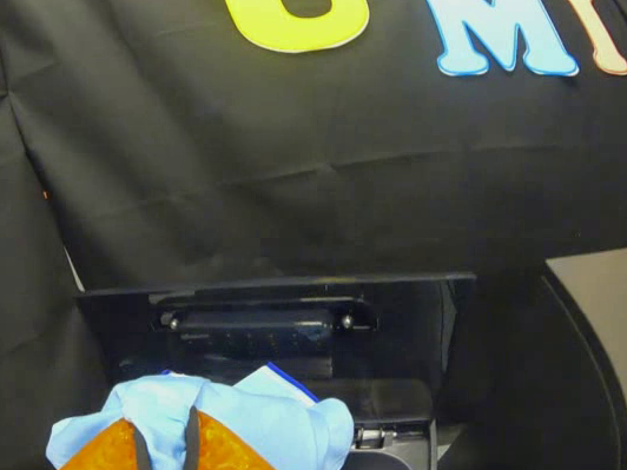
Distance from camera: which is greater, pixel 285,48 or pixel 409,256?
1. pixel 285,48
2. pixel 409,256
2
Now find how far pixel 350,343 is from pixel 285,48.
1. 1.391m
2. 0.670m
2
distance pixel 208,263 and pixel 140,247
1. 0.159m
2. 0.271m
1
